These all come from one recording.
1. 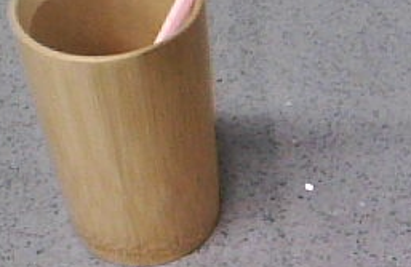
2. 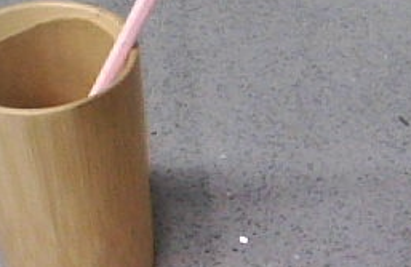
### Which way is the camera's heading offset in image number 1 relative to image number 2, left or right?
left

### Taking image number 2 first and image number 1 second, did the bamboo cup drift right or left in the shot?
right

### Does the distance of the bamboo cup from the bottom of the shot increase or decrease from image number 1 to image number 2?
decrease

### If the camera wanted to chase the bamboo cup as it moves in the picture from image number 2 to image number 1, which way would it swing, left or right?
right

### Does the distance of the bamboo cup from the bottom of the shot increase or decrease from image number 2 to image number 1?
increase

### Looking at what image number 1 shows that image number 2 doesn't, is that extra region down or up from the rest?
down

